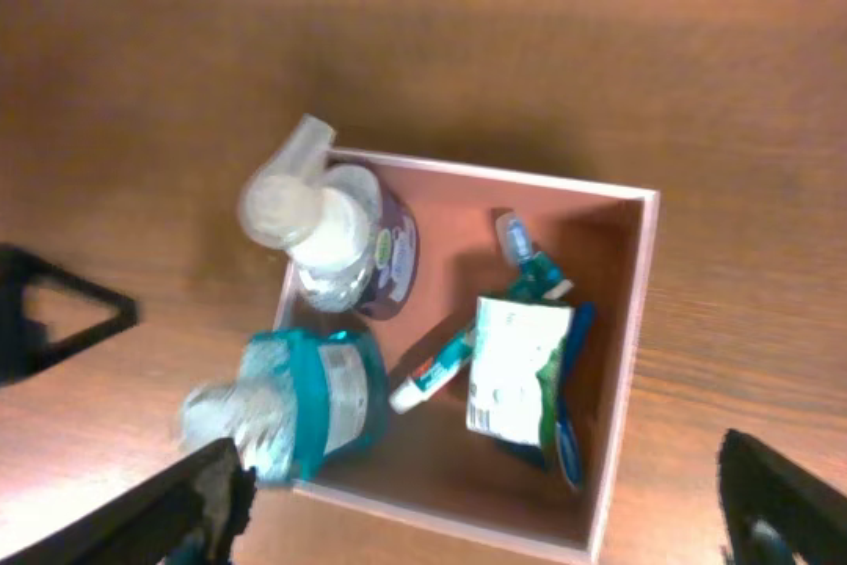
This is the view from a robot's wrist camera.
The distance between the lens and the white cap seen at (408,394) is 34.7 centimetres.
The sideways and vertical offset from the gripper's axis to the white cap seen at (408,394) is 3.7 centimetres to the left and 14.4 centimetres down.
